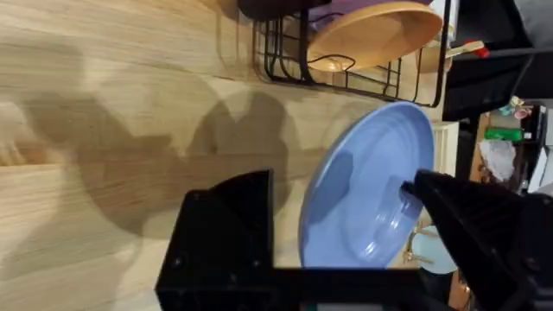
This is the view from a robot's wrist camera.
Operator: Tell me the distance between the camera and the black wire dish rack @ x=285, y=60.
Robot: 43.5 cm
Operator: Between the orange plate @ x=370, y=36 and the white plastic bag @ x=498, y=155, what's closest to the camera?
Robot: the orange plate
